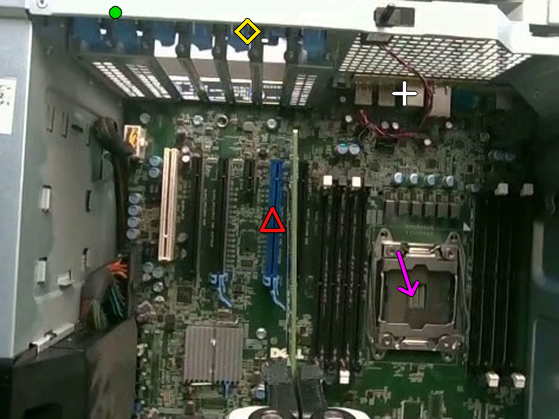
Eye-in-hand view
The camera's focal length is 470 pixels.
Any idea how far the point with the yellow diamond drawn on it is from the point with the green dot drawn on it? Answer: approximately 6.9 cm
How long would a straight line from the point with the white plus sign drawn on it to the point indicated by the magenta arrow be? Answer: approximately 15.7 cm
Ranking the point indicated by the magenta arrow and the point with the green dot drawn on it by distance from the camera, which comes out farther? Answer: the point indicated by the magenta arrow
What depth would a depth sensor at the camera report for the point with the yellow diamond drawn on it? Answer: approximately 24.9 cm
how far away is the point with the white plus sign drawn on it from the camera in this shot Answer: approximately 35.9 cm
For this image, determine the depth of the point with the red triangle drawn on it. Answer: approximately 36.0 cm
